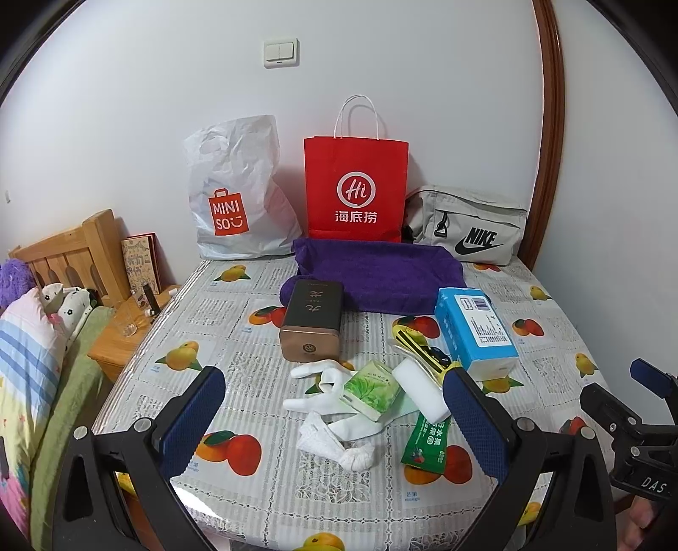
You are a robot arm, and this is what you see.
distance between the white Miniso bag @ <237, 198> and the white sponge block @ <420, 388> (millimeters) ... 465
viewer distance to the red paper bag @ <356, 186> (millimeters) ... 539
closest to lens, the grey Nike bag @ <466, 228> or the brown tin box @ <314, 321> ... brown tin box
depth of the spot at <251, 370> (millimeters) ... 347
the white sponge block @ <420, 388> vs the white Miniso bag @ <237, 198> closest ... white sponge block
estimated depth of the purple towel @ <373, 275> (millimeters) ... 545
shallower of the green tissue pack @ <371, 390> and the spot at <399, 311> ... green tissue pack @ <371, 390>
range the brown tin box @ <314, 321> to the green tissue pack @ <371, 390> (millimeters) ... 120
